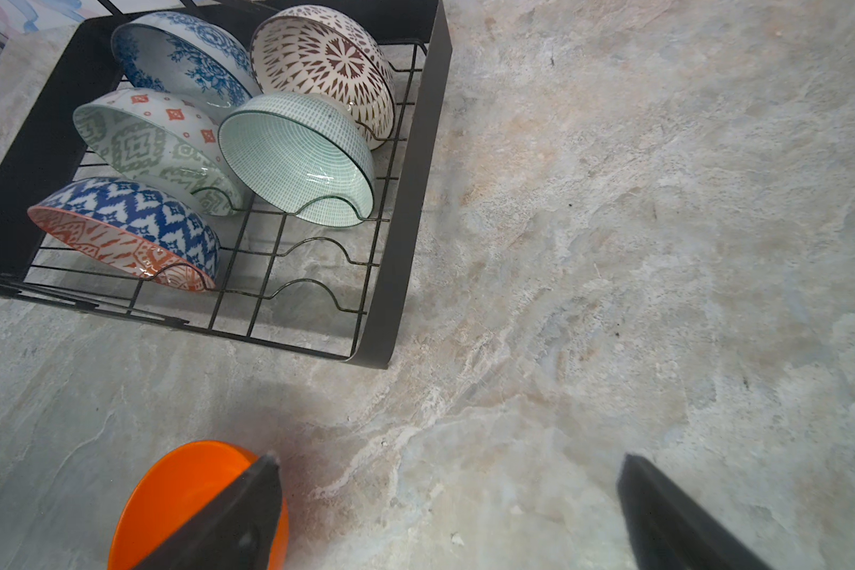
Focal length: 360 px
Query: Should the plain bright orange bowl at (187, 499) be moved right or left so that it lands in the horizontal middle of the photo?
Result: right
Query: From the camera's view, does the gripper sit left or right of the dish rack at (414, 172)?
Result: right
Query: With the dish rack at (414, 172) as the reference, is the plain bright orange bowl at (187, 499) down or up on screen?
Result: down
